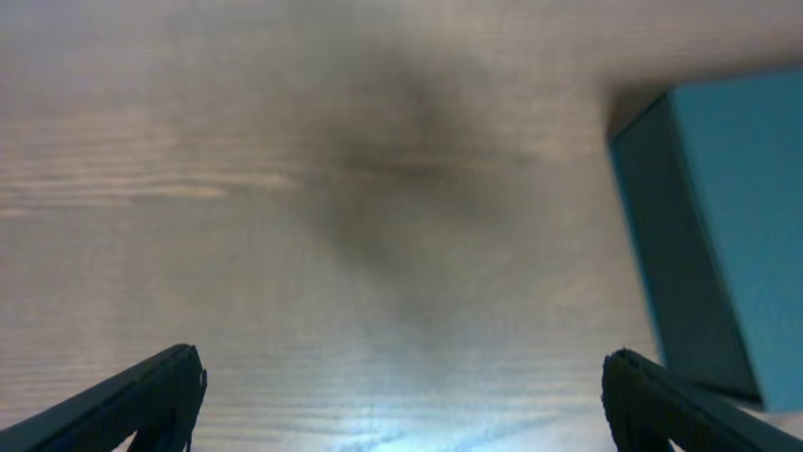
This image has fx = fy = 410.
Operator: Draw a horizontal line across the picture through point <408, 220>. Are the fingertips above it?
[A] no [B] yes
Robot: A
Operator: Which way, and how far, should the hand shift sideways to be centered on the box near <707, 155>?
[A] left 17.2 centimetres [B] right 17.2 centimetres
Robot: B
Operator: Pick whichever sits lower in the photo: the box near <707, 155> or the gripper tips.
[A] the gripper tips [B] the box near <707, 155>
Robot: A
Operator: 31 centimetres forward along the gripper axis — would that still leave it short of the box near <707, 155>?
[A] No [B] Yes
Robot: A
